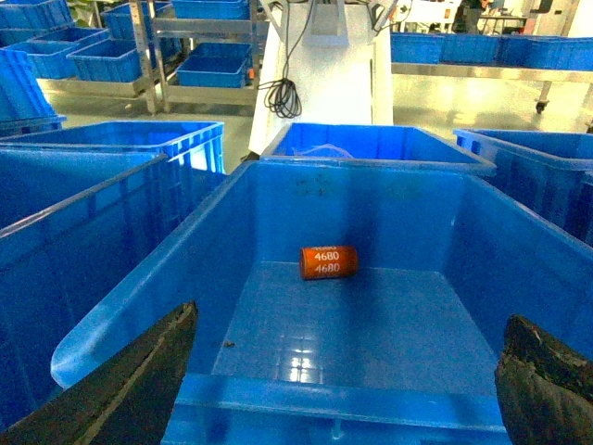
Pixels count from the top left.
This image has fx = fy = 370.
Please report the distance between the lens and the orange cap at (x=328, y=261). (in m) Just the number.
0.53
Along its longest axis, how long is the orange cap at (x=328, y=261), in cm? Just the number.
8
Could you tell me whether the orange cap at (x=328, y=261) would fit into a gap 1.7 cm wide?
No
